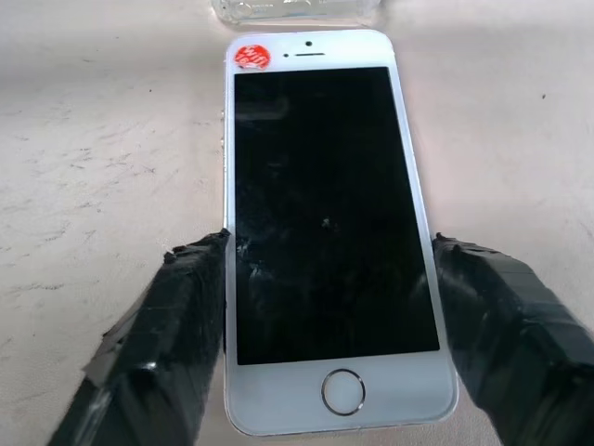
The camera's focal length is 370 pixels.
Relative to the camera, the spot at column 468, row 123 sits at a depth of 12 cm.
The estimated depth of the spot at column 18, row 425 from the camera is 9 cm.
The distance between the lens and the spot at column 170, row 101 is 12 cm.
